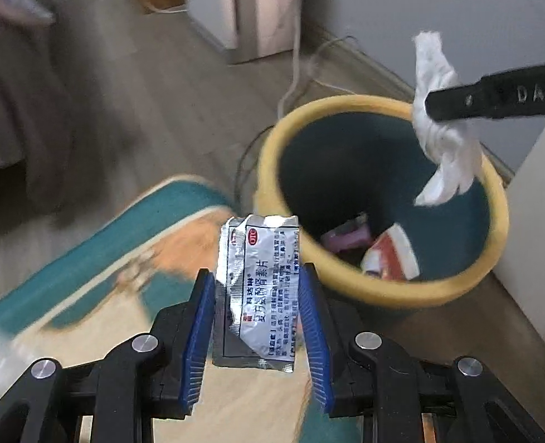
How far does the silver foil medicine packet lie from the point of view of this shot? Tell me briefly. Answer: Roughly 12.1 cm.
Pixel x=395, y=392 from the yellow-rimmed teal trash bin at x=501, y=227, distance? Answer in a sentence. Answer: They're about 29.0 cm apart.
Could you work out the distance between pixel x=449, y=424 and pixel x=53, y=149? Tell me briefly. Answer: Approximately 76.2 cm.
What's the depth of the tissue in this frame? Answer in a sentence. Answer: I'd say 17.7 cm.
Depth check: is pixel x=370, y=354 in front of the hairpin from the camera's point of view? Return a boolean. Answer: I can't spot any hairpin.
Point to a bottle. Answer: I don't see the bottle anywhere in the frame.
